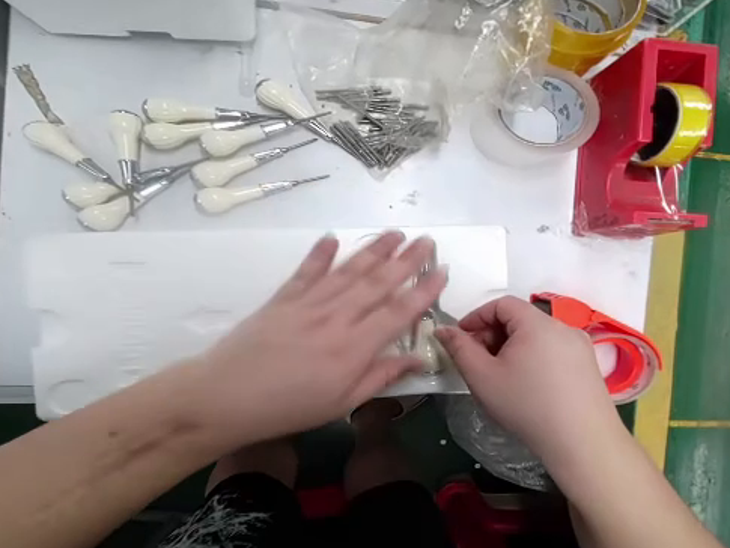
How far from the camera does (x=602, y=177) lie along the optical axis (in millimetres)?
398

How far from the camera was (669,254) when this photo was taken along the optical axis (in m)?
0.45

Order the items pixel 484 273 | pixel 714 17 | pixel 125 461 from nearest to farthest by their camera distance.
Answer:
pixel 125 461
pixel 484 273
pixel 714 17

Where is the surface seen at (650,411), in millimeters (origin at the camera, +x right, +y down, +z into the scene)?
(310, 198, 465)

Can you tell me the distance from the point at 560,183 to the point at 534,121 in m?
0.08

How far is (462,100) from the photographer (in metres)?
0.36

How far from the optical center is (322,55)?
42.2cm

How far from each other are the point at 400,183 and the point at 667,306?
333 millimetres

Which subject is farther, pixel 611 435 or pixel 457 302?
pixel 457 302

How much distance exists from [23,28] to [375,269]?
43.4 centimetres

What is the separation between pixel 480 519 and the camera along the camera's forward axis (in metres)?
1.00

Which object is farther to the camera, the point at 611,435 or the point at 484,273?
the point at 484,273

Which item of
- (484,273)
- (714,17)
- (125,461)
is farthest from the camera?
(714,17)

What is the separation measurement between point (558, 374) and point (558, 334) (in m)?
0.03

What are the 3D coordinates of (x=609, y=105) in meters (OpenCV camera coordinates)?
(0.224, -0.206, 0.399)

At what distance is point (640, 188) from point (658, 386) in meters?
0.28

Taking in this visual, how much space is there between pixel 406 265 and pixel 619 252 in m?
0.29

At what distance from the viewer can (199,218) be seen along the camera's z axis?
17.88 inches

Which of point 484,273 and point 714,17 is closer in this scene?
point 484,273

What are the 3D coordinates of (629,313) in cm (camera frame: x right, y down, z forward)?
(28.0, 5.6, 45.7)

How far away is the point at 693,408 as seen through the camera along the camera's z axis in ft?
1.56

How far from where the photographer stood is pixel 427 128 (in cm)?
43.2

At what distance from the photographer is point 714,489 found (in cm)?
47.9
